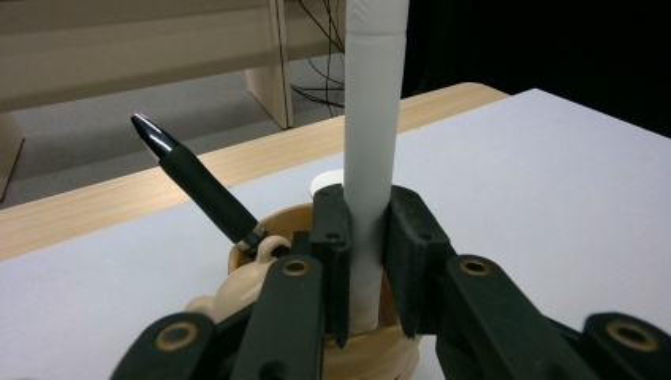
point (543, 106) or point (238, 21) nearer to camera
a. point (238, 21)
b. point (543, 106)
b
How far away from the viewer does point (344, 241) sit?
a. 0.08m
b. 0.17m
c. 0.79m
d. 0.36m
a
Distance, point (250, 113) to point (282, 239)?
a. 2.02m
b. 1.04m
a
